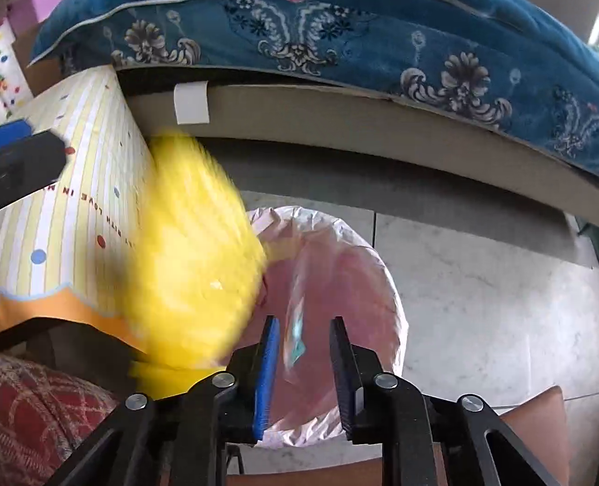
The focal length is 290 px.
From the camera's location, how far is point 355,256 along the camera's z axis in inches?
13.11

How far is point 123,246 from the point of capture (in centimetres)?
28.5

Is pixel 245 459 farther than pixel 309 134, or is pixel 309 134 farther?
pixel 309 134

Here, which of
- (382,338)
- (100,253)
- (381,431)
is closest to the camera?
(381,431)

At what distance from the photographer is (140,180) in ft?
1.529

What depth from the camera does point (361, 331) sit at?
0.350 metres

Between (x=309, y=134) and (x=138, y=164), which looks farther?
(x=309, y=134)

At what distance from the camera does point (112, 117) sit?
365mm

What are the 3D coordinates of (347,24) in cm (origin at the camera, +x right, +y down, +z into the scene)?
(7.2, -34.1, 34.5)

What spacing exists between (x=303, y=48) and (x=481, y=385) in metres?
0.738

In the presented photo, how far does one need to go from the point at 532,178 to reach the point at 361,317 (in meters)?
0.583

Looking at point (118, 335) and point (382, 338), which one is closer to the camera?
point (118, 335)

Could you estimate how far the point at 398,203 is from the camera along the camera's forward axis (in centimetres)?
71.1

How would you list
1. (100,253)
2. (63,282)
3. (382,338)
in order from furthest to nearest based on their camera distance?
(382,338)
(100,253)
(63,282)

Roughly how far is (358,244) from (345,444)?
37.7cm

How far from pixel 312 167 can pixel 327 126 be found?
203mm

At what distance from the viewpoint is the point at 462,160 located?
555mm

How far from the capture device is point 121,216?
0.310 meters

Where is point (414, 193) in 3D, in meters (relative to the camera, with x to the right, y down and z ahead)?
(0.312, -0.136, 0.730)

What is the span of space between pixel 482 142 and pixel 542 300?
47.0 centimetres

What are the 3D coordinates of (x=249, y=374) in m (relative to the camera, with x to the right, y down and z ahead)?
(-0.016, 0.041, 0.083)

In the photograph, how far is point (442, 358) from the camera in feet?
1.661

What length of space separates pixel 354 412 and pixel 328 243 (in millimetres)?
282
